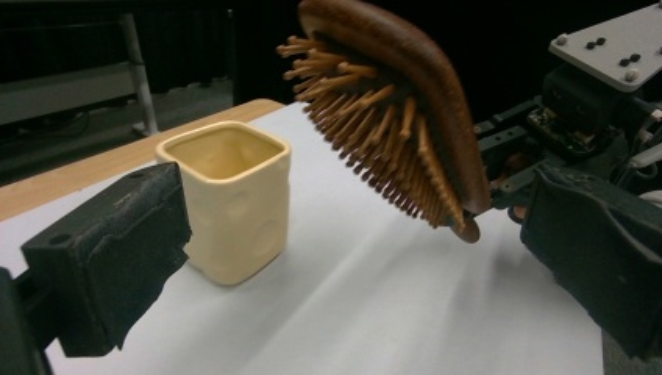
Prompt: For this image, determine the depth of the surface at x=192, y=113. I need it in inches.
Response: Relative to the camera, the surface at x=192, y=113 sits at a depth of 78.7 in.

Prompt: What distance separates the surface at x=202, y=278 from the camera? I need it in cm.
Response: Seen from the camera, the surface at x=202, y=278 lies at a depth of 29.0 cm.

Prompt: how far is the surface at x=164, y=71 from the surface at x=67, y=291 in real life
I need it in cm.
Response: As the crow flies, the surface at x=67, y=291 to the surface at x=164, y=71 is 234.2 cm.

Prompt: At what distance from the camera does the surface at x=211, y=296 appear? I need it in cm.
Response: The distance from the camera to the surface at x=211, y=296 is 27.7 cm.

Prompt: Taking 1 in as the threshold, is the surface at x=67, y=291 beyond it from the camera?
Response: yes

